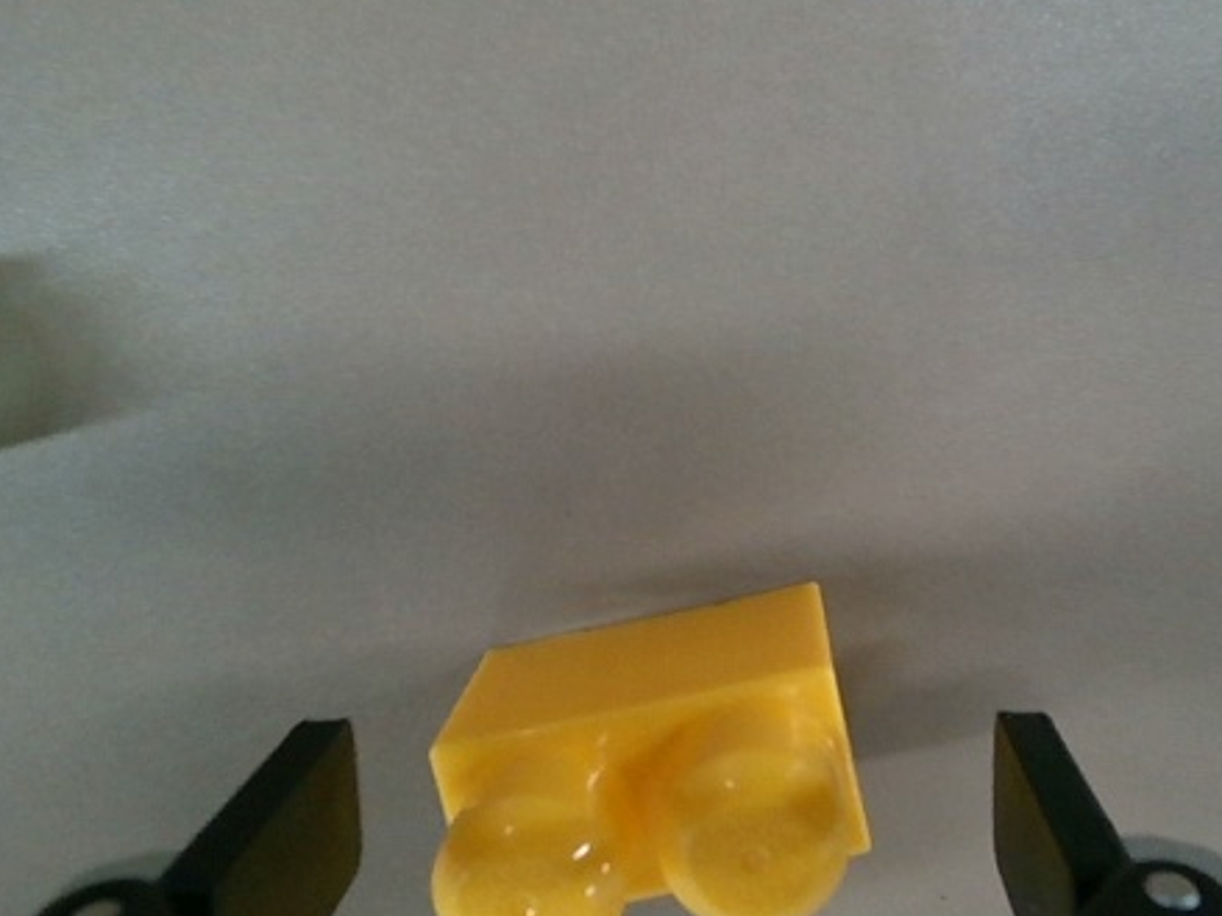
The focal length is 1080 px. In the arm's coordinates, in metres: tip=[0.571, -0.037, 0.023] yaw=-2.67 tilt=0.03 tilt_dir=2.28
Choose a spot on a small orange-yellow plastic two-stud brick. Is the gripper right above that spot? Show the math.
Small orange-yellow plastic two-stud brick: at (658, 755)
Where the gripper would land: (681, 737)
Error right in the image ≈ -0.004 m
Error up in the image ≈ -0.001 m
Image right, in the arm's axes = (cos(yaw), sin(yaw)) = (cos(-2.67), sin(-2.67)) = (-0.891, -0.454)
Image up, in the arm's axes = (-sin(yaw), cos(yaw)) = (0.454, -0.891)
Move = error right × image right + error up × image up = -0.004 × (-0.891, -0.454) + (-0.001) × (0.454, -0.891) = (0.003, 0.003) m
Goal = tip + move = (0.571, -0.037) + (0.003, 0.003) = (0.574, -0.034) m
Length of the move = √(0.003² + 0.003²) = 0.004 m
Lined up (within 0.02 m)? 0.004 < 0.02, so yes
